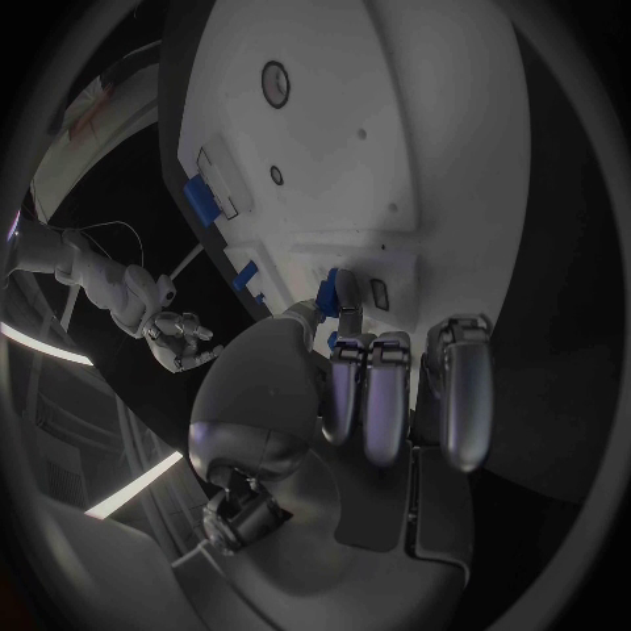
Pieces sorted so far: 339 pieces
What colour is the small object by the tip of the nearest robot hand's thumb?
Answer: Blue
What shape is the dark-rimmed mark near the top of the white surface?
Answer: Round, like a ring
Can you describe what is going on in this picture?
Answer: A robot hand with metallic fingers is reaching towards a large pale surface that has several small blue pieces on it. Another robot arm and hand can be seen on the left, and there are bright strips of light in the dark surroundings.
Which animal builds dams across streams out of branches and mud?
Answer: The beaver builds dams across streams out of branches and mud.
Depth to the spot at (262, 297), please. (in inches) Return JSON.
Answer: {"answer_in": 12.2}
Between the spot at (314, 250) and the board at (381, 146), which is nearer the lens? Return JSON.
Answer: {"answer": "board at (381, 146)"}
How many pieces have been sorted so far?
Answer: So far, 339 pieces have been sorted.
